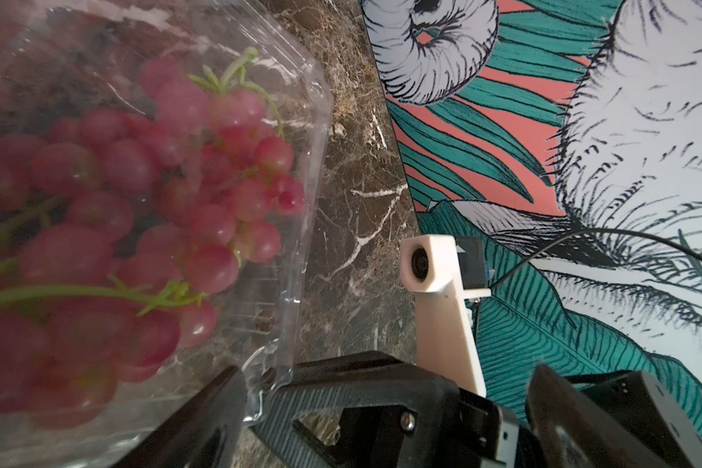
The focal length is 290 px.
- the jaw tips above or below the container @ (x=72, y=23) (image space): below
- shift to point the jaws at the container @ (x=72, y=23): 0.144 m left, 0.101 m up
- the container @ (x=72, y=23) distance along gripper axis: 0.095 m
